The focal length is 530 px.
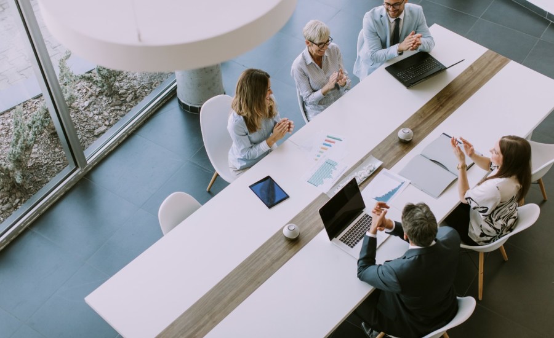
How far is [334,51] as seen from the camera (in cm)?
435

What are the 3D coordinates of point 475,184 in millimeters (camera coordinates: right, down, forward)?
(1374, 109, 3637)

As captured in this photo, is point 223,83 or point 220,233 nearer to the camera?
point 220,233

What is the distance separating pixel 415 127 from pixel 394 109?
226mm

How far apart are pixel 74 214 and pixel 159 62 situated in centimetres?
349

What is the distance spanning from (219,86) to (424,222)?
296cm

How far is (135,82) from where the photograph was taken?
5289 mm

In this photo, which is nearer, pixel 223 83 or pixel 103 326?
pixel 103 326

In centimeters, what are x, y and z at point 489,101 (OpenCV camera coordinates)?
(166, -53, 411)

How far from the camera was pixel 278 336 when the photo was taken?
9.58ft

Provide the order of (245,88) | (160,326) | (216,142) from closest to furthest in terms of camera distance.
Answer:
(160,326), (245,88), (216,142)

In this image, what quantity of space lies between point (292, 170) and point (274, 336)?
1.20m

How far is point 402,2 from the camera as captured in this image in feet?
13.8

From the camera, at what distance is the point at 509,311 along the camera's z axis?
12.9 ft

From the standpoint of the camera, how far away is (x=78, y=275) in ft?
13.6

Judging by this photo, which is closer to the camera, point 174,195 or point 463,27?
point 174,195

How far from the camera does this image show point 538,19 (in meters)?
6.22

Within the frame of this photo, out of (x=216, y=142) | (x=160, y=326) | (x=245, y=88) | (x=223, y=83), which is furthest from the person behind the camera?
(x=223, y=83)

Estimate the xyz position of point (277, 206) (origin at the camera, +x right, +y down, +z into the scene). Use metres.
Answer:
(0.01, 0.25, 3.48)

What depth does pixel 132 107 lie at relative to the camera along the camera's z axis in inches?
207

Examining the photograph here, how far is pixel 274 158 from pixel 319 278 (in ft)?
3.23

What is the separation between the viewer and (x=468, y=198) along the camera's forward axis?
3436 millimetres

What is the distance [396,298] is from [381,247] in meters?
0.33
